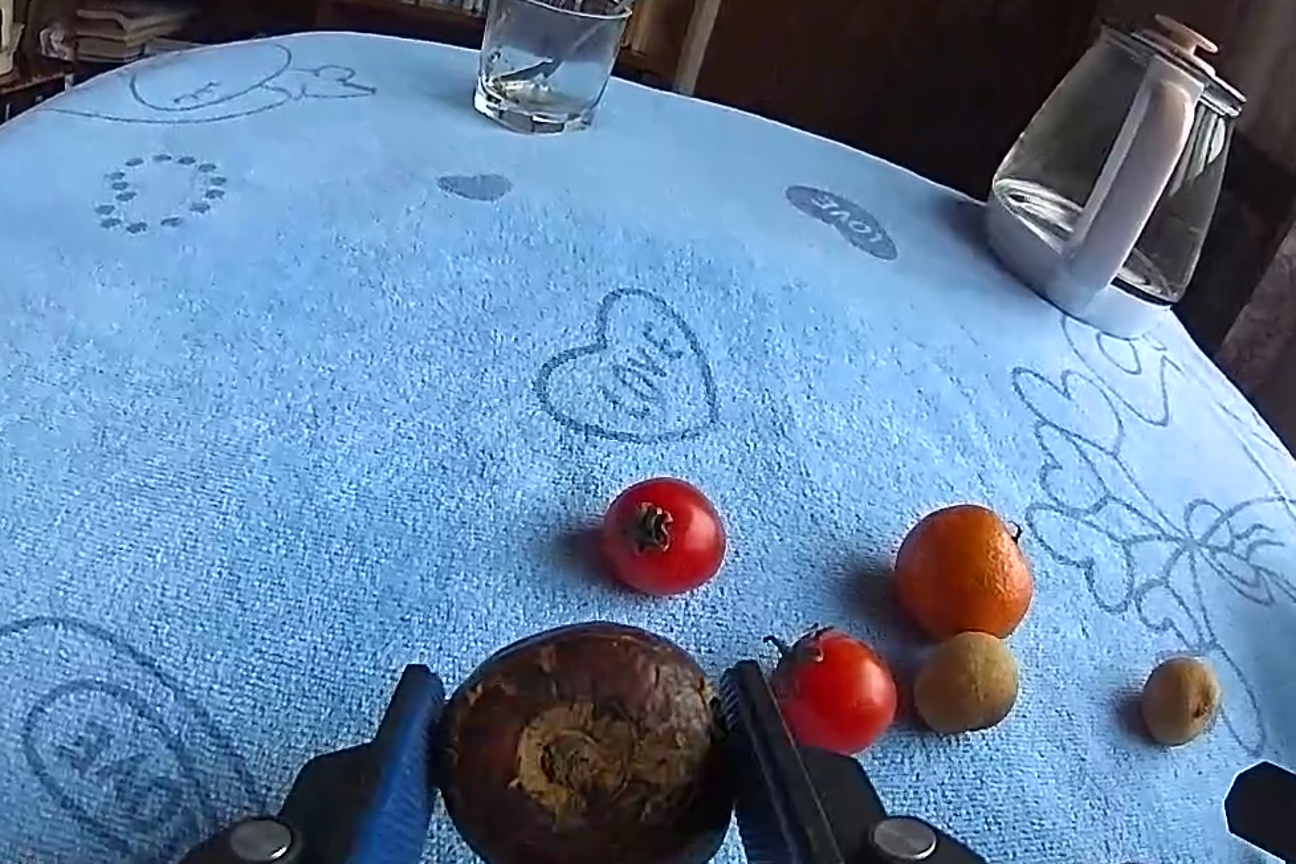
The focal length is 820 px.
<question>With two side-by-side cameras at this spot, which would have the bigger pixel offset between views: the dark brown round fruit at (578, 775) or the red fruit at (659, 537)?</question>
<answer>The dark brown round fruit</answer>
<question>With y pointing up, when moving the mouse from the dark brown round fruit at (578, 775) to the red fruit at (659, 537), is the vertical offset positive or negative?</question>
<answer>Positive</answer>
